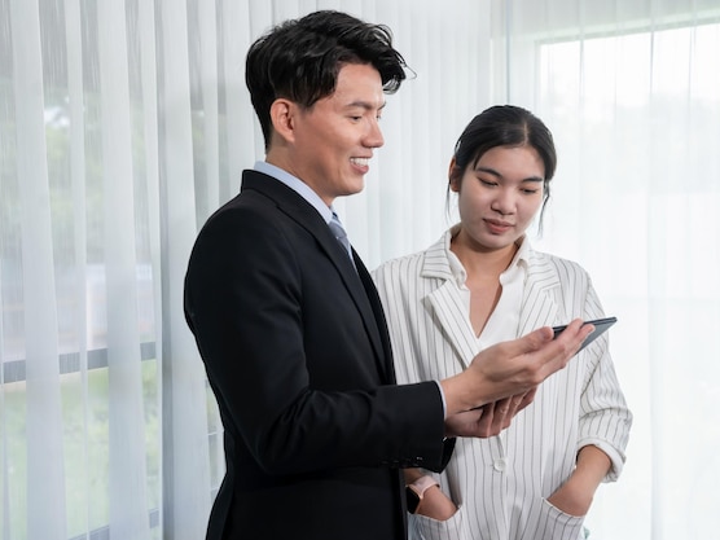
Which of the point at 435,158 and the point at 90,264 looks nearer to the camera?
the point at 90,264

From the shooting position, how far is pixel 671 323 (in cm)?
281

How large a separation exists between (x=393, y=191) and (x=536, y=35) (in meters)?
1.01

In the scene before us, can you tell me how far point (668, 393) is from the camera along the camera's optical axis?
281cm

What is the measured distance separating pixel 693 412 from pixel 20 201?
2382 millimetres

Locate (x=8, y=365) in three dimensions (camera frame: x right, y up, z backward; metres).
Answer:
(-0.63, -0.17, -1.37)

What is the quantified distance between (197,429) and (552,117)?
192cm

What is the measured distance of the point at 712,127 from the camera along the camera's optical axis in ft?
8.98

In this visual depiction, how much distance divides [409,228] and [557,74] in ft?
3.03

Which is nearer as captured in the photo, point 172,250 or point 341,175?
point 341,175

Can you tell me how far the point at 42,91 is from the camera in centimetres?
139

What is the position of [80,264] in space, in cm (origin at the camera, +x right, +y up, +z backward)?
(-54, 1, -147)

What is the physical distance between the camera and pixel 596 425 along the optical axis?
1.58 m

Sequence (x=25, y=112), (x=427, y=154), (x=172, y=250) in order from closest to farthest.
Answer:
(x=25, y=112)
(x=172, y=250)
(x=427, y=154)

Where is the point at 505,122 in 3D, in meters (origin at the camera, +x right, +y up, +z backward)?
(0.31, 0.31, -1.63)

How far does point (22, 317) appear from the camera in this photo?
4.55ft

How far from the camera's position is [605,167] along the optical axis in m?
2.91

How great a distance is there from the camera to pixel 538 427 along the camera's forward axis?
1543 millimetres

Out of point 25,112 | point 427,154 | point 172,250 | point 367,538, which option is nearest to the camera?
point 367,538

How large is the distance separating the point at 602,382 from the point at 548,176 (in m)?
0.46

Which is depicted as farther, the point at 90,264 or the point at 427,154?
the point at 427,154

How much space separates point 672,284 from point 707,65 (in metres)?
0.79

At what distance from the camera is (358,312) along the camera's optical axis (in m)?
1.10
